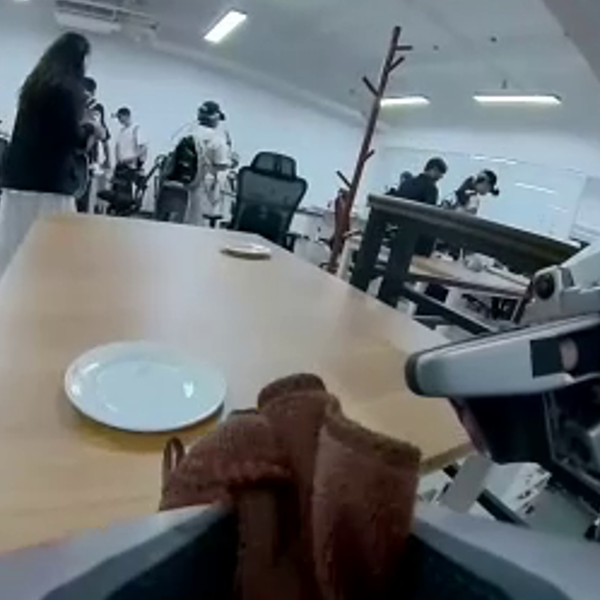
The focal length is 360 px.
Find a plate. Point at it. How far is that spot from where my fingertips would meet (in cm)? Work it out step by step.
Where the fingertips would meet: at (319, 487), depth ≈ 11.0 cm
Plate: at (136, 386), depth ≈ 31.2 cm
Forward = object depth − fingertip depth = 31.2 − 11.0 = 20.2 cm
Right of the fingertips ≈ -15.2 cm
Down from the fingertips ≈ 0.7 cm
Straight-line distance = √(forward² + right² + down²) = √(20.2² + (-15.2)² + 0.7²) = 25.3 cm
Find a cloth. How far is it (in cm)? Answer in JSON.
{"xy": [324, 495], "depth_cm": 9.1}
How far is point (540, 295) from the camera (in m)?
0.203
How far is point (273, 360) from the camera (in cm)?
43.7
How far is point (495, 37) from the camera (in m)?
2.893
